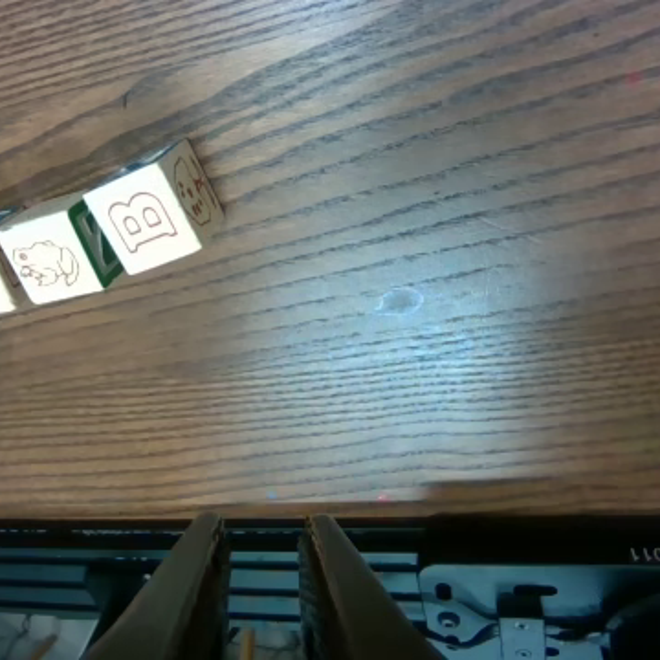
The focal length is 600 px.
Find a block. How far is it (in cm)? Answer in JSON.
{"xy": [153, 204], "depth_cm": 18.3}
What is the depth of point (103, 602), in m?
0.31
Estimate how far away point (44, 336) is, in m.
0.26
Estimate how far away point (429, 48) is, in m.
0.17
